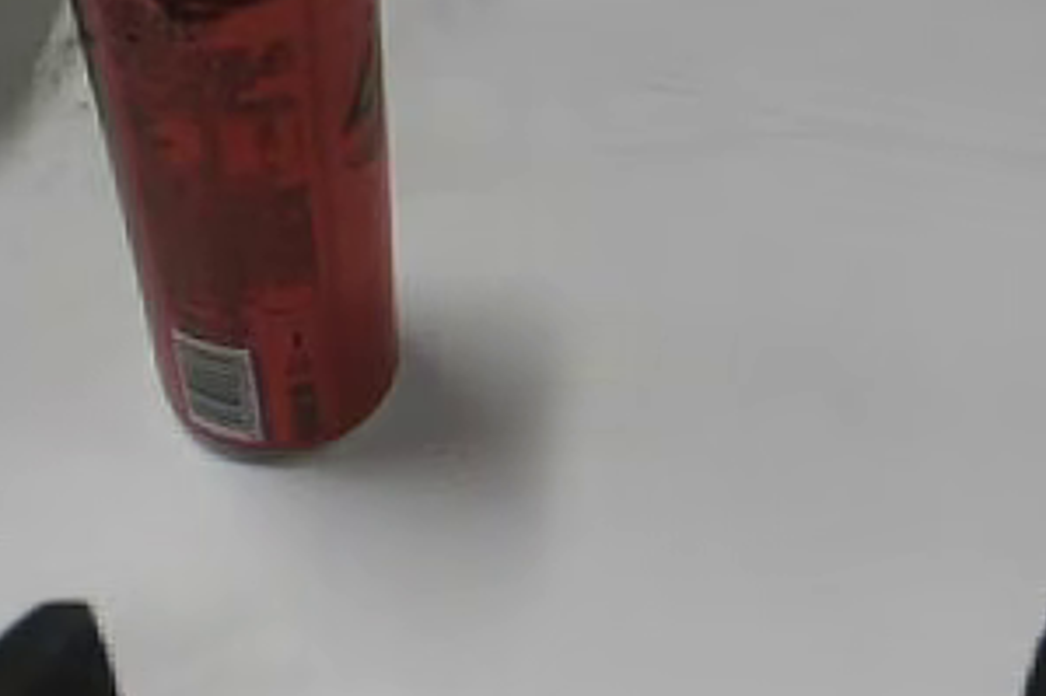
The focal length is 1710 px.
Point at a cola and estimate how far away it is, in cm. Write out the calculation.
Pixel: (232, 120)
Endpoints: (100, 124), (383, 108)
Apparent size = sqrt((383 - 100)**2 + (124 - 108)**2) = 283 px
Actual size ~ 5.2 cm
Distance from the camera = focal length * actual size / apparent size = 1710 * 5.2 / 283 = 31.4 cm
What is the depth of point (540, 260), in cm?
42.6
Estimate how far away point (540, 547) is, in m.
0.373
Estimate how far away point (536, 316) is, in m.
0.415
